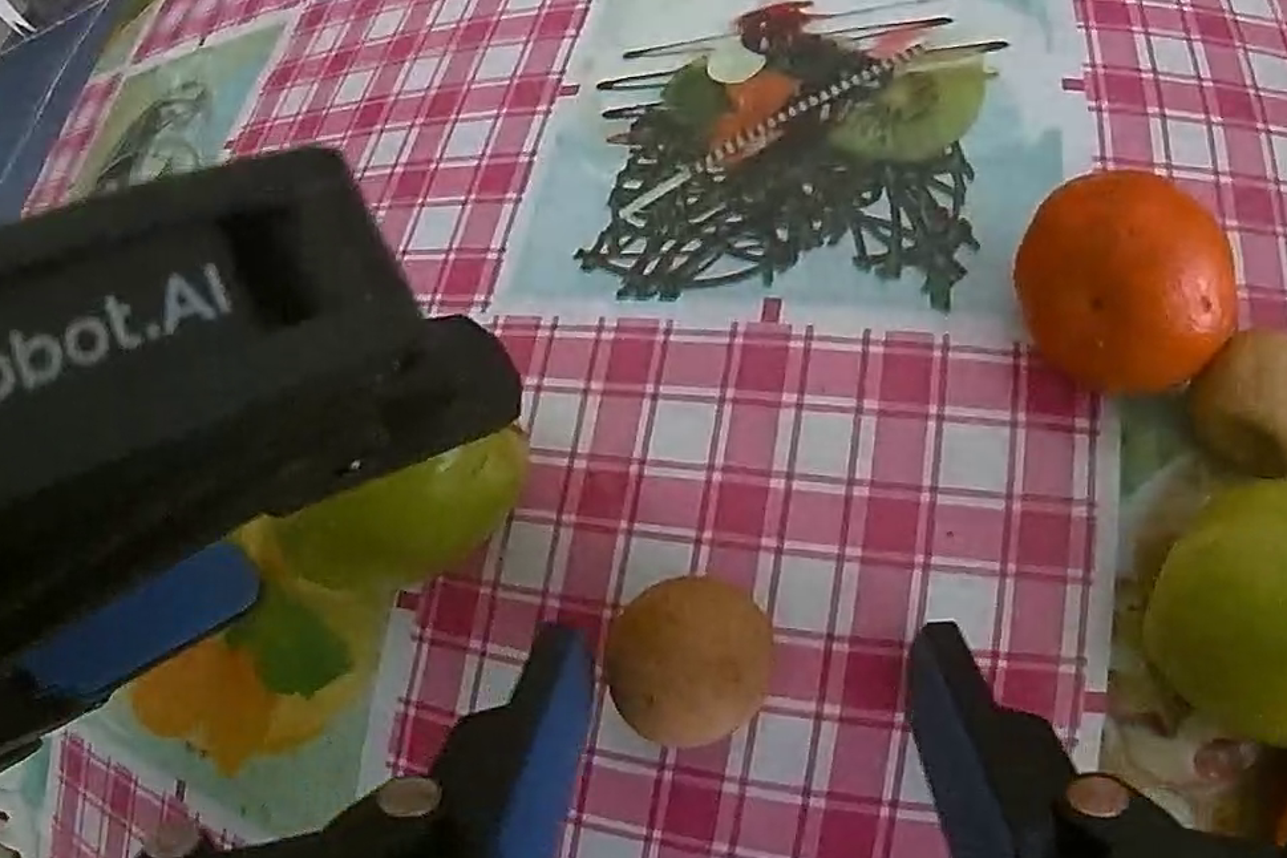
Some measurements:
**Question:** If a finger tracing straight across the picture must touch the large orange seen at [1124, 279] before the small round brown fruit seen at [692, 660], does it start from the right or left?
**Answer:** Right

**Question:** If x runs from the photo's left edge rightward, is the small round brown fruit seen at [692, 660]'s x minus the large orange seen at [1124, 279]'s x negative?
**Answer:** Yes

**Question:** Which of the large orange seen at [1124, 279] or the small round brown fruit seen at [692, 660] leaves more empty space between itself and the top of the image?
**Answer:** The small round brown fruit

